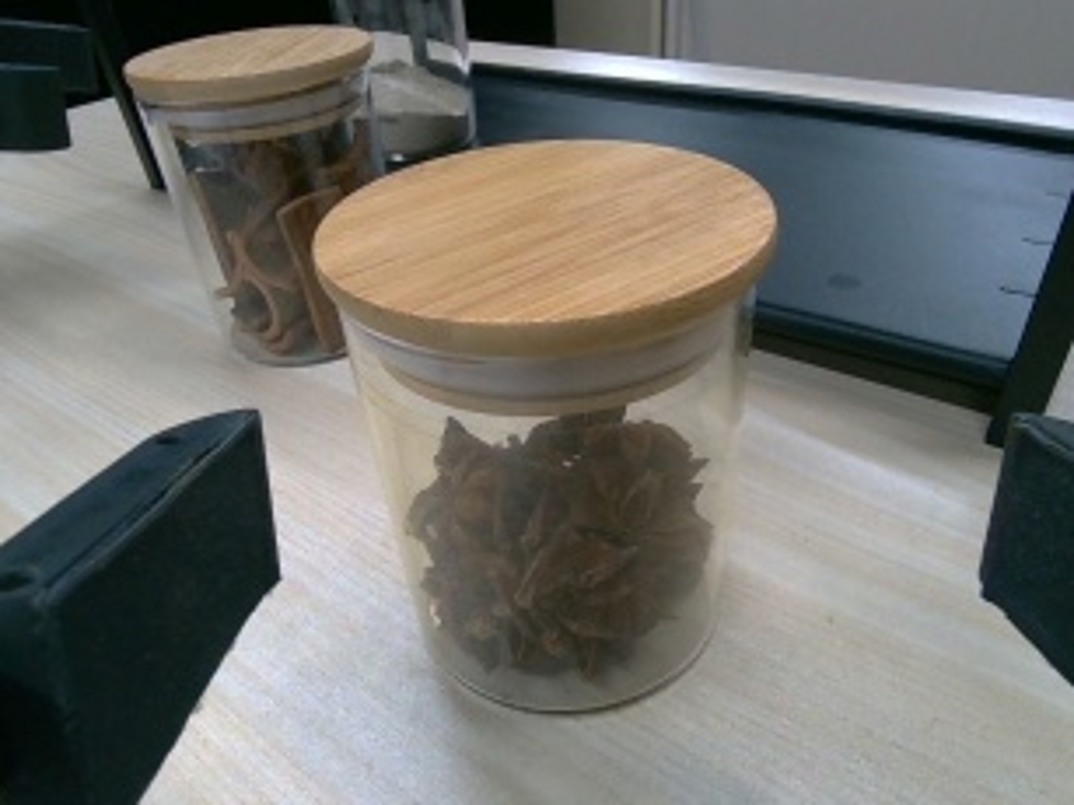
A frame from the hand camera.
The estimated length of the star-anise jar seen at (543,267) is 10 cm.
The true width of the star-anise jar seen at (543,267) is 6 cm.
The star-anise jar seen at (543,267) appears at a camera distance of 10 cm.
